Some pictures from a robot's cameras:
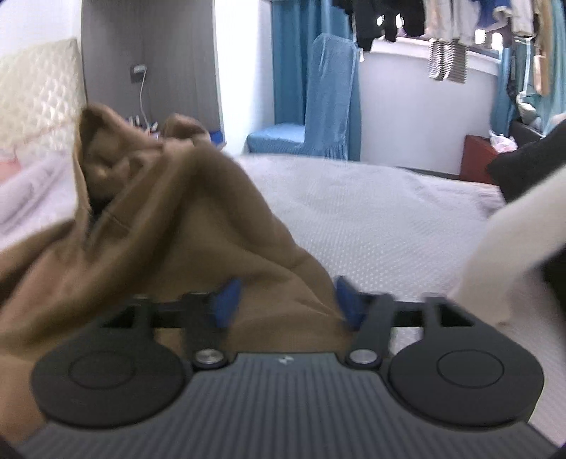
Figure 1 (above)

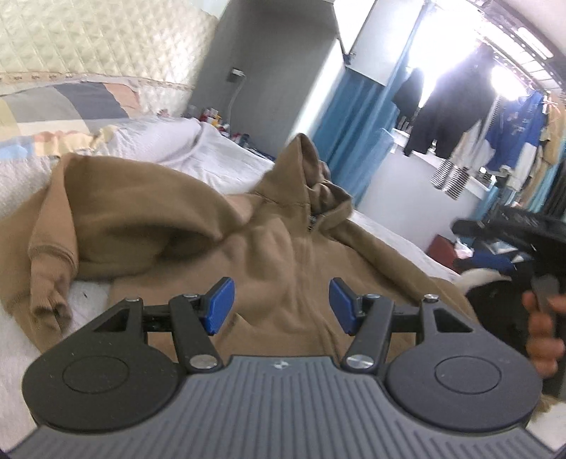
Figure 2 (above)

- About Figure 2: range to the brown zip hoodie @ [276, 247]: 475 mm
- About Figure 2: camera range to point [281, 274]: 396 mm
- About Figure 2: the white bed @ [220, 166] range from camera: 766 mm
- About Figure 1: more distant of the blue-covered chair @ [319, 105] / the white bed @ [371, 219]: the blue-covered chair
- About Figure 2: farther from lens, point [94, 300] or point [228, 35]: point [228, 35]
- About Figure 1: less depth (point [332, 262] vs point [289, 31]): point [332, 262]
